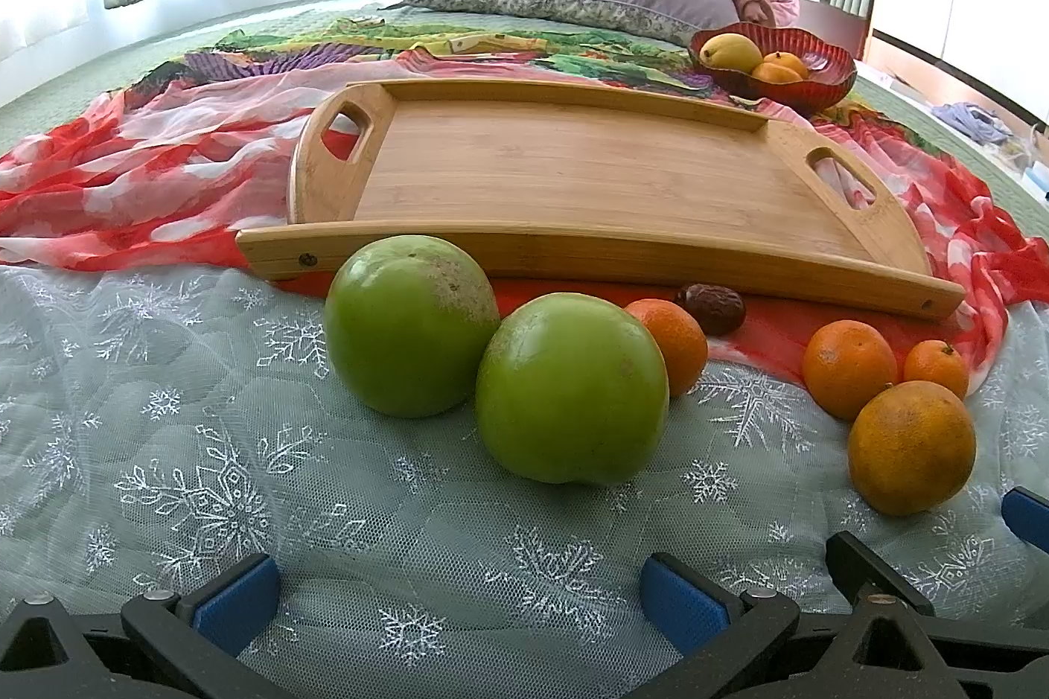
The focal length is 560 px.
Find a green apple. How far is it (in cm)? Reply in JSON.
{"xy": [571, 397], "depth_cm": 13.9}
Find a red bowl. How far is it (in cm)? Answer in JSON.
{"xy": [831, 67], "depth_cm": 46.3}
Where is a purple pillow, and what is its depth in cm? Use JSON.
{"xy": [666, 0], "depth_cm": 70.2}
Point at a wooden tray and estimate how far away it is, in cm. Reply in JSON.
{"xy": [571, 182], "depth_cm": 28.4}
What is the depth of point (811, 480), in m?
0.163
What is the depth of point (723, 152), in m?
0.336
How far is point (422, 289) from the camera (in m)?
0.155
